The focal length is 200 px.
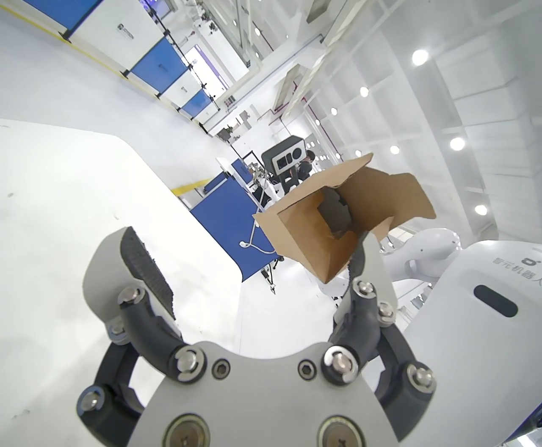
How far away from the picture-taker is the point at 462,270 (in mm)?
354

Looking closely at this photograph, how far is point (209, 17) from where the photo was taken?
4.96 m

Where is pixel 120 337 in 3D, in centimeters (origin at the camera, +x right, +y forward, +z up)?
(-5.2, 7.1, -3.9)

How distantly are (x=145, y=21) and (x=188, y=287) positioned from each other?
4103mm

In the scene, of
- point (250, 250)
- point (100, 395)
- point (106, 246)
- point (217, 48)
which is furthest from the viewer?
point (217, 48)

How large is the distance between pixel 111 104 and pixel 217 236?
2325 mm

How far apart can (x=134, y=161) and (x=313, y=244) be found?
1.986 feet

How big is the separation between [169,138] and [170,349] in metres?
3.89

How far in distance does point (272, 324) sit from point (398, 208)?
2670 millimetres

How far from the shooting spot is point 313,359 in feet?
0.21

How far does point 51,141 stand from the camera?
1.165 feet

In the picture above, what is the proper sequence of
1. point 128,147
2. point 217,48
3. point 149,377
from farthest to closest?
point 217,48 > point 128,147 > point 149,377

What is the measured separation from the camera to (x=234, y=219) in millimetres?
1266

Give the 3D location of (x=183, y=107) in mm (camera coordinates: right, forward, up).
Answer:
(-1964, 4856, 2986)

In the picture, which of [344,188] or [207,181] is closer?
[344,188]

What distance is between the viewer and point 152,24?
9.002ft

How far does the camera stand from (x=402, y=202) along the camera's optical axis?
150 millimetres

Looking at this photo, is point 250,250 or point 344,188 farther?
point 250,250

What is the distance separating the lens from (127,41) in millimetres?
2717

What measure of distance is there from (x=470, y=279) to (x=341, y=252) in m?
0.32

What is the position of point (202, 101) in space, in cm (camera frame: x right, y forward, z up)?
(-160.3, 513.9, 329.7)

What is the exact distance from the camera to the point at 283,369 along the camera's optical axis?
0.06 m

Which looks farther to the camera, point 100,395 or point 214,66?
point 214,66
